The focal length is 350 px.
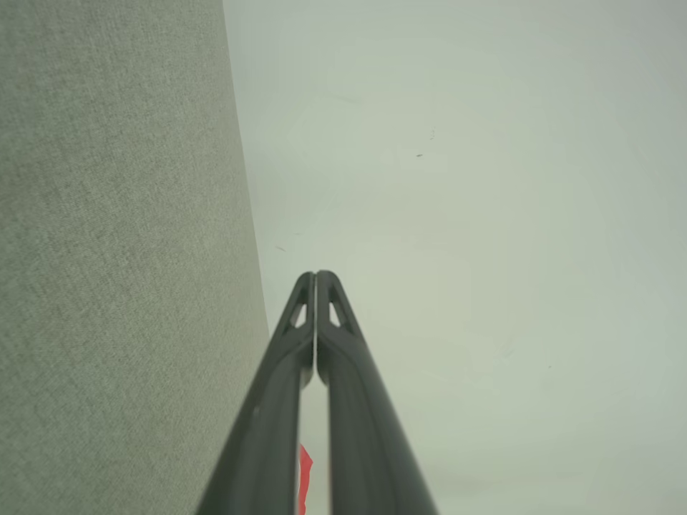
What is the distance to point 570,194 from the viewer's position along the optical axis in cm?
45.9

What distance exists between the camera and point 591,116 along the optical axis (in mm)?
416

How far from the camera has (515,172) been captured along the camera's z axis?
447mm

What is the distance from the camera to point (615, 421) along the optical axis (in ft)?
1.855

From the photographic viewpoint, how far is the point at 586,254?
0.478 meters

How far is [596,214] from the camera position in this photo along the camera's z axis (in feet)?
1.530

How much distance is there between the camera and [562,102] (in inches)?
16.60

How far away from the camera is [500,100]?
0.419 meters

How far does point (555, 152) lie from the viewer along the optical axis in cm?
43.6
